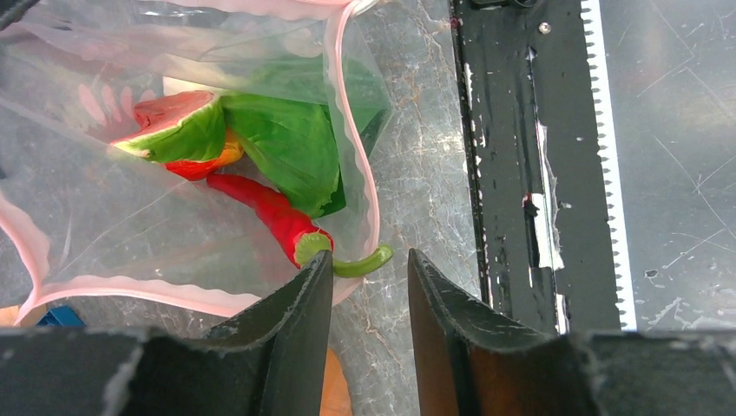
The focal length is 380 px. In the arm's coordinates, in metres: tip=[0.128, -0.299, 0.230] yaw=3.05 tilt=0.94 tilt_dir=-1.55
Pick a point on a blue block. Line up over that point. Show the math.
Blue block: at (60, 316)
Where the gripper would land: (405, 238)
Error right in the image: about -0.356 m
Error up in the image: about -0.080 m
Image right, in the arm's axes = (cos(yaw), sin(yaw)) = (cos(3.05), sin(3.05)) = (-0.996, 0.091)
Image up, in the arm's axes = (-sin(yaw), cos(yaw)) = (-0.091, -0.996)
Move = error right * image right + error up * image up = -0.356 * (-0.996, 0.091) + (-0.080) * (-0.091, -0.996) = (0.362, 0.047) m
Target = tip + move = (0.128, -0.299) + (0.362, 0.047) = (0.490, -0.252) m
Length of the move = sqrt(0.362^2 + 0.047^2) = 0.365 m
Lined up to begin with (within 0.02 m)? 0.365 >= 0.02, so no
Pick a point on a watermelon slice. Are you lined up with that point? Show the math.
Watermelon slice: at (180, 119)
Where the gripper would land: (405, 238)
Error right in the image: about -0.127 m
Error up in the image: about 0.078 m
Image right, in the arm's axes = (cos(yaw), sin(yaw)) = (cos(3.05), sin(3.05)) = (-0.996, 0.091)
Image up, in the arm's axes = (-sin(yaw), cos(yaw)) = (-0.091, -0.996)
Move = error right * image right + error up * image up = -0.127 * (-0.996, 0.091) + 0.078 * (-0.091, -0.996) = (0.119, -0.089) m
Target = tip + move = (0.128, -0.299) + (0.119, -0.089) = (0.247, -0.388) m
Length of the move = sqrt(0.119^2 + (-0.089)^2) = 0.149 m
Lined up (within 0.02 m)? 0.149 >= 0.02, so no
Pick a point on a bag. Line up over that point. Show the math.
Bag: at (118, 230)
Where the gripper would land: (405, 238)
Error right in the image: about -0.301 m
Error up in the image: about 0.009 m
Image right, in the arm's axes = (cos(yaw), sin(yaw)) = (cos(3.05), sin(3.05)) = (-0.996, 0.091)
Image up, in the arm's axes = (-sin(yaw), cos(yaw)) = (-0.091, -0.996)
Move = error right * image right + error up * image up = -0.301 * (-0.996, 0.091) + 0.009 * (-0.091, -0.996) = (0.299, -0.036) m
Target = tip + move = (0.128, -0.299) + (0.299, -0.036) = (0.427, -0.335) m
Length of the move = sqrt(0.299^2 + (-0.036)^2) = 0.301 m
Lined up to begin with (within 0.02 m)? 0.301 >= 0.02, so no
